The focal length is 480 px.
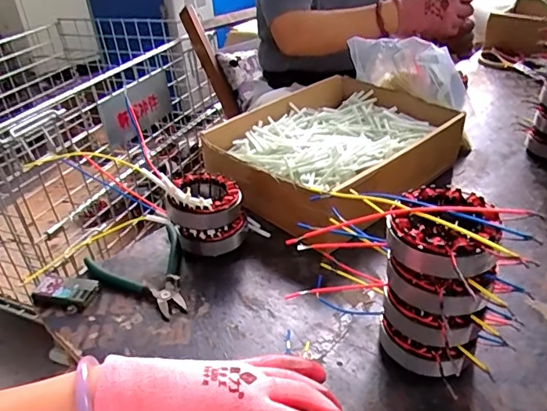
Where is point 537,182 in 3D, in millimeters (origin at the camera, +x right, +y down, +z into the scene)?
(387, -34, 696)

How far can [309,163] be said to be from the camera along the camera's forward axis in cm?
60.4

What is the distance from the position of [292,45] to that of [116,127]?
0.48m

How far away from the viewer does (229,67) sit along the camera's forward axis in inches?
49.67

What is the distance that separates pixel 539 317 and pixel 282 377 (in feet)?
0.95

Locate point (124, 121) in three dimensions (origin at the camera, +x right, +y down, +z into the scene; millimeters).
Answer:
(-353, -198, 1127)

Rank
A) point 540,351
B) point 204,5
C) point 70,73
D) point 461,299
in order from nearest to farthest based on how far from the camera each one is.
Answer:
point 461,299, point 540,351, point 70,73, point 204,5

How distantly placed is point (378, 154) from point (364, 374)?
287 millimetres

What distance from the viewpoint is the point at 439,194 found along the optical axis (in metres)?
0.40

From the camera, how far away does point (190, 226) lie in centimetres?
54.2

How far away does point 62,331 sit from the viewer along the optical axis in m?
0.50

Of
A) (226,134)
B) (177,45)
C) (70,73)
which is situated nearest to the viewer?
(226,134)

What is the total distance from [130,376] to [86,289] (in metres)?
0.23

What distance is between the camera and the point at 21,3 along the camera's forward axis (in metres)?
2.24

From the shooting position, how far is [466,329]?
39.7 cm

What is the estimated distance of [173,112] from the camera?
4.879 feet

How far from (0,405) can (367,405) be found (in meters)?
0.28

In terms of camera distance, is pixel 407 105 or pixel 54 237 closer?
pixel 407 105

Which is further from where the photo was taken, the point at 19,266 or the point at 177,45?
the point at 177,45

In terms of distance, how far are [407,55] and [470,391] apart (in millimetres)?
538

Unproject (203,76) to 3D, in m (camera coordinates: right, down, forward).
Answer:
(-0.208, -0.382, 1.412)

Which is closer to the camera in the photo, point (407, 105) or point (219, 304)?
point (219, 304)

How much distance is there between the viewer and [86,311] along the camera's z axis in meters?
0.52
